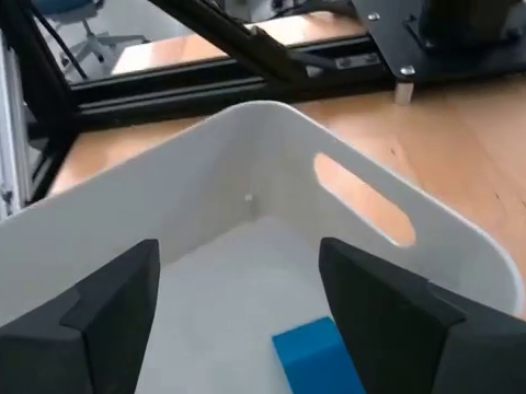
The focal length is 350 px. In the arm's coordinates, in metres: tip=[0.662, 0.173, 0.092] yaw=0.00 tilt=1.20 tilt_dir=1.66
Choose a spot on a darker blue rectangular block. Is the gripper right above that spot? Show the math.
Darker blue rectangular block: at (319, 352)
Going straight down, the gripper lands at: (274, 355)
Gap right in the picture ≈ 0.020 m
Gap up in the picture ≈ -0.001 m
Picture right, in the arm's axes = (cos(yaw), sin(yaw)) = (cos(0.00), sin(0.00)) = (1.000, 0.000)
Picture up, in the arm's axes = (-sin(yaw), cos(yaw)) = (0.000, 1.000)
Move = gap right · picture right + gap up · picture up = 0.020 · (1.000, 0.000) + (-0.001) · (0.000, 1.000) = (0.020, -0.001) m
Goal = tip + move = (0.662, 0.173) + (0.020, -0.001) = (0.682, 0.172) m
Distance to move = √(0.020² + (-0.001)²) = 0.02002 m
Lined up (within 0.02 m)? 0.02002 ≥ 0.02, so no
